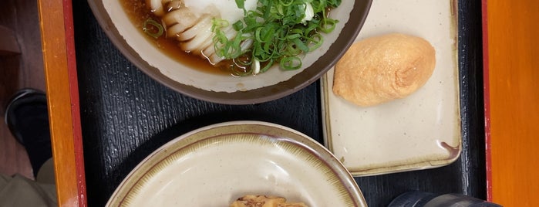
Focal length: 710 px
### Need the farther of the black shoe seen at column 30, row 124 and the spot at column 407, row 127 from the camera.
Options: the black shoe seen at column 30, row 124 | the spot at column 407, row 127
the black shoe seen at column 30, row 124

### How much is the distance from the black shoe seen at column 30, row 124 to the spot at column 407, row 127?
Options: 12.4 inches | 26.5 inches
26.5 inches

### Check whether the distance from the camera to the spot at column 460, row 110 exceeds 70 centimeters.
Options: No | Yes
Yes

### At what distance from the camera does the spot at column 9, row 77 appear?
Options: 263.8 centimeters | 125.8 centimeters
125.8 centimeters

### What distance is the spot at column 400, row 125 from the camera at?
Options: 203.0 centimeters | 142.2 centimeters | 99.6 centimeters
99.6 centimeters

